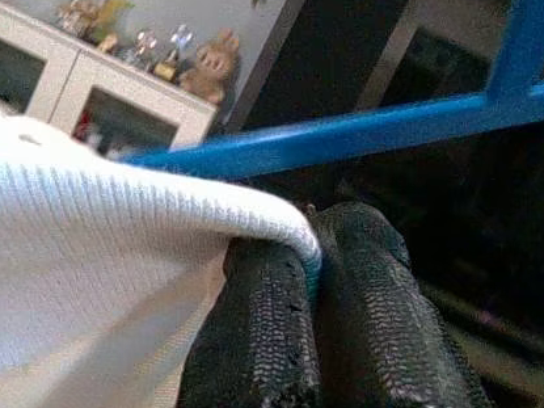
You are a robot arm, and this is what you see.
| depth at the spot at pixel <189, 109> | 116.2 centimeters |
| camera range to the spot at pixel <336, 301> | 7.3 centimeters |
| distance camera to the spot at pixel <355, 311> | 6.8 centimeters |
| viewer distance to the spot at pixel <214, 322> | 6.8 centimeters |
